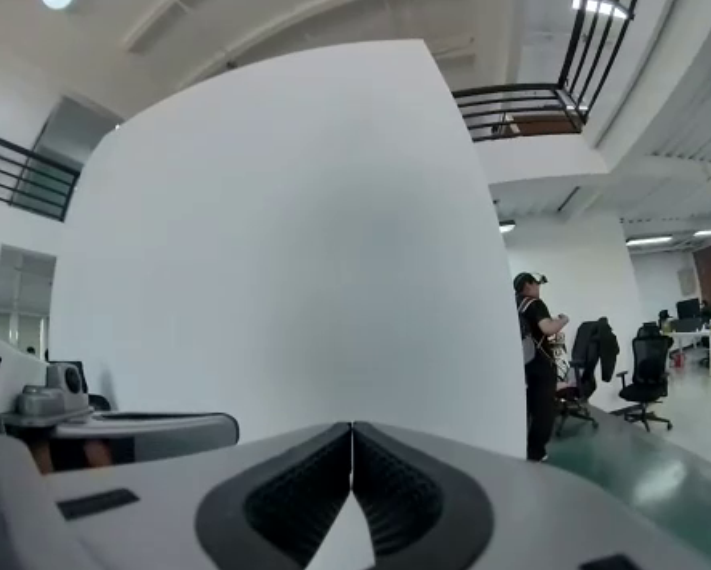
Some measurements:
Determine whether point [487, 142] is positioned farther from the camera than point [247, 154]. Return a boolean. True
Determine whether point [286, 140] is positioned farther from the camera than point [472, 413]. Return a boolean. True
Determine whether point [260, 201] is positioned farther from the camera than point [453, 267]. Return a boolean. True
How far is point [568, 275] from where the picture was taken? 261.8cm or so.
